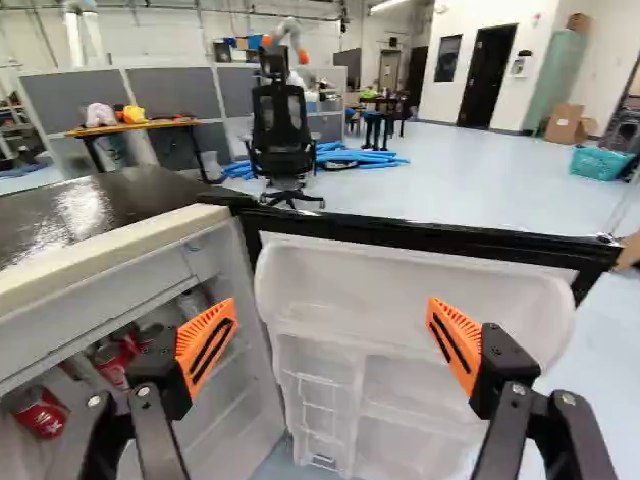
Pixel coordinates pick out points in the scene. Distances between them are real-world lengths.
[INFO] distance from point (x=554, y=429) to point (x=385, y=265): 0.24 m.
[INFO] est. distance point (x=397, y=105) to point (x=573, y=383): 5.94 m.
[INFO] point (x=397, y=105) distance from lens: 5.53 m.
